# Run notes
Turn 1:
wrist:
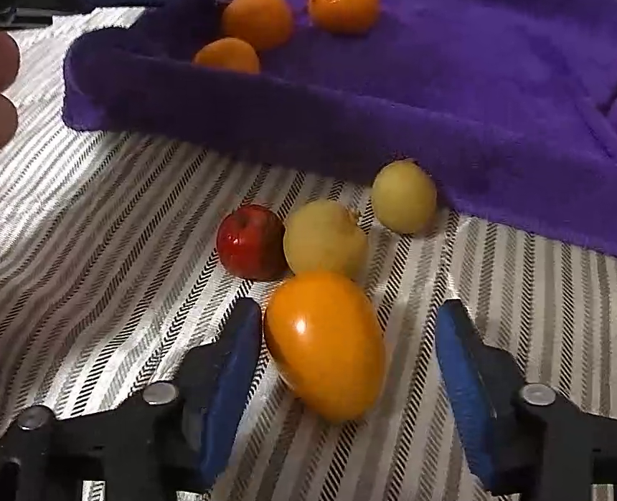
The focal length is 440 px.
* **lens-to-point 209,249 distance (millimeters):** 161
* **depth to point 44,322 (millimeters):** 143
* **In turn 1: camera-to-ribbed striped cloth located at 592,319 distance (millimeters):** 131
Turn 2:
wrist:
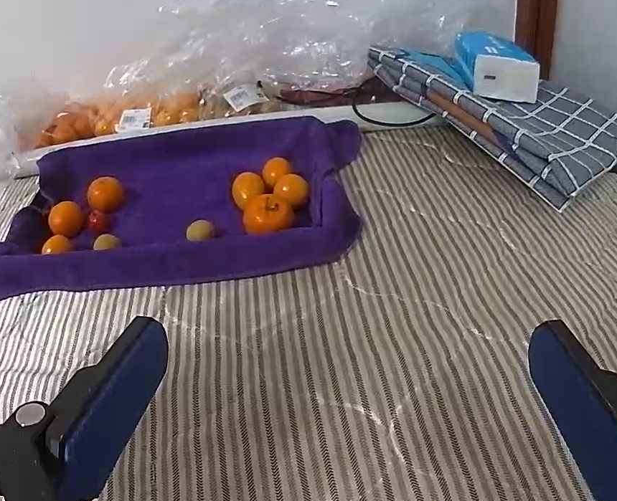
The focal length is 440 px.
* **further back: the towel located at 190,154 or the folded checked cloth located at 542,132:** towel
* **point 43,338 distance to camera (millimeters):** 334
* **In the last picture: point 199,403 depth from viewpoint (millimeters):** 287
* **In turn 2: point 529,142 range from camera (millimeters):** 388
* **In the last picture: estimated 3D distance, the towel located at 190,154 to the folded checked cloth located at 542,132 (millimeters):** 403
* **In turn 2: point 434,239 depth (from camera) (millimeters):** 384
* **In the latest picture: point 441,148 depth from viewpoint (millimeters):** 498
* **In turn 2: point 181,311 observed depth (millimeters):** 349
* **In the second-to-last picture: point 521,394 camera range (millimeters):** 75
